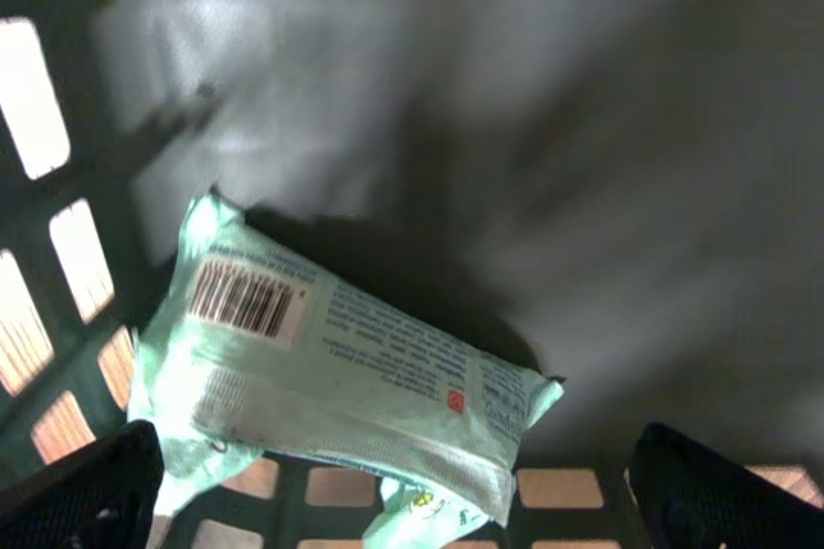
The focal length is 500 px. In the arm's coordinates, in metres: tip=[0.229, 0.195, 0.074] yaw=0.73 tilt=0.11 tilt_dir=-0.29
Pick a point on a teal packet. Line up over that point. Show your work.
Teal packet: pixel (289, 368)
Spot straight below the gripper: (382, 339)
Gap right in the image ≈ -0.022 m
Gap up in the image ≈ -0.001 m
Image right, in the arm's axes = (cos(yaw), sin(yaw)) = (cos(0.73), sin(0.73)) = (0.745, 0.667)
Image up, in the arm's axes = (-sin(yaw), cos(yaw)) = (-0.667, 0.745)
Move = gap right · image right + gap up · image up = -0.022 · (0.745, 0.667) + (-0.001) · (-0.667, 0.745) = (-0.016, -0.015) m
Goal = tip + move = (0.229, 0.195) + (-0.016, -0.015) = (0.213, 0.180) m
Length of the move = √((-0.016)² + (-0.015)²) = 0.022 m
Lined up before moving (within 0.02 m)? 0.022 ≥ 0.02, so no
